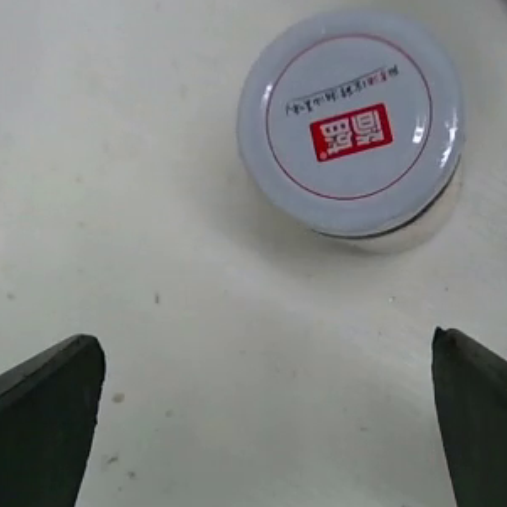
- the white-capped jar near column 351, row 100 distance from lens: 17.8 centimetres
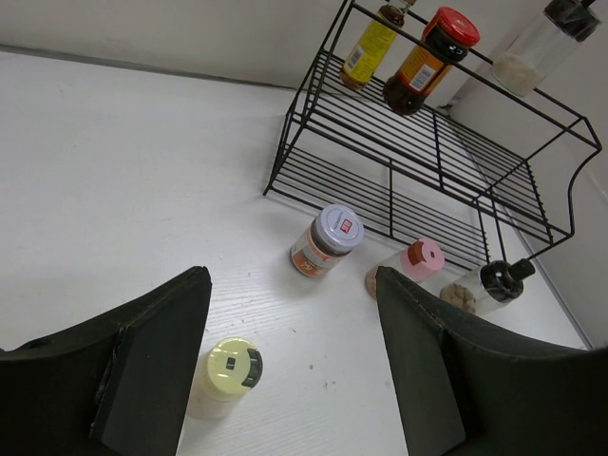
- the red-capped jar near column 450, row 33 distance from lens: 45.6 centimetres
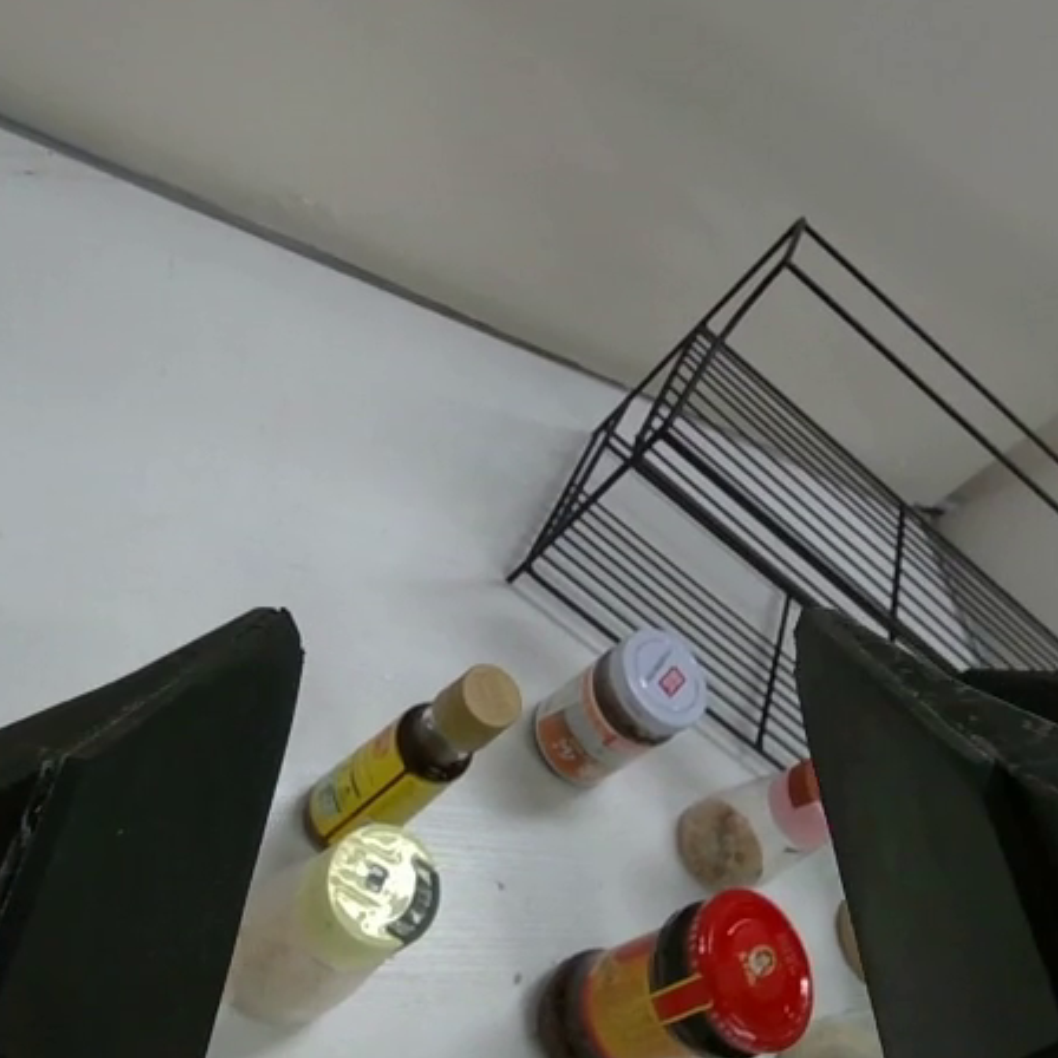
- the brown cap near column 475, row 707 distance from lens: 36.1 centimetres
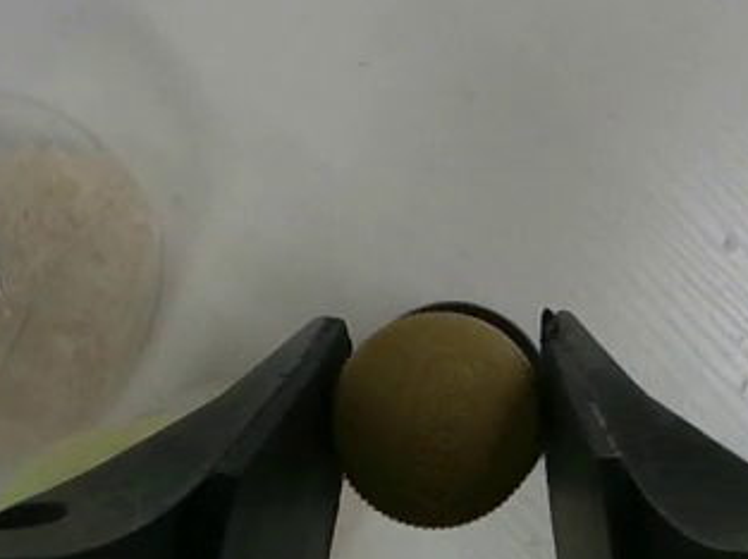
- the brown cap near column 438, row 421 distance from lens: 12.0 centimetres
